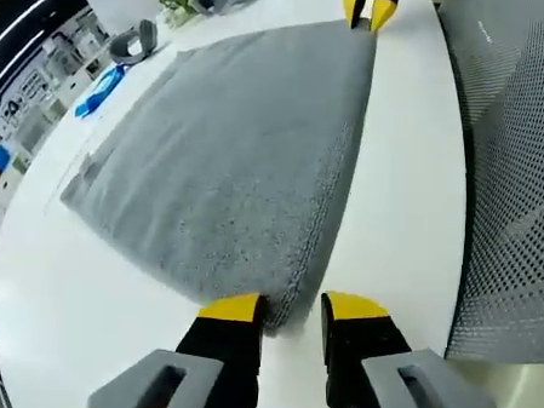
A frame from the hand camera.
I want to know how far point <118, 342> is from the camera. Use a full sentence.
Answer: From the lens, point <118, 342> is about 6.1 in away.
Work out which of point <213, 362> and point <85, 187> is closer to the camera. Use a full sentence.
Answer: Of point <213, 362> and point <85, 187>, nearest the camera position is point <213, 362>.
Range to point <448, 328>? Use a full sentence.
Answer: The z-distance from the camera to point <448, 328> is 3.7 in.
Now find how far point <129, 27> is from point <118, 342>. Use a full sentence.
Answer: The distance of point <118, 342> from point <129, 27> is about 143.9 in.
So how far away from us is point <304, 283> in this picture? Use a full sentence.
Answer: Point <304, 283> appears at a camera distance of 5.3 in.
What is the depth value of point <129, 27>? Use a full sentence.
Answer: Point <129, 27> has a depth from the camera of 92.3 in.
What is the depth value of point <367, 214>? Use a full sentence.
Answer: Point <367, 214> has a depth from the camera of 5.6 in.
What's the distance between point <213, 362> and point <304, 283>? Use a full sentence.
Answer: The Euclidean distance from point <213, 362> to point <304, 283> measures 3.2 in.
